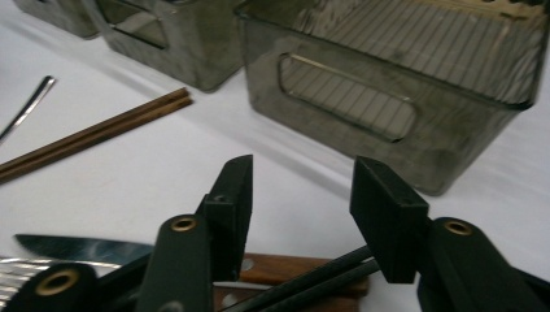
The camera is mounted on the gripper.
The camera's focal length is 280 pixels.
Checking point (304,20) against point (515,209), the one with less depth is point (515,209).
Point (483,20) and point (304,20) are 203 mm apart.
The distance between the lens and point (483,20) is 292 mm.
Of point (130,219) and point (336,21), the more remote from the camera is point (336,21).
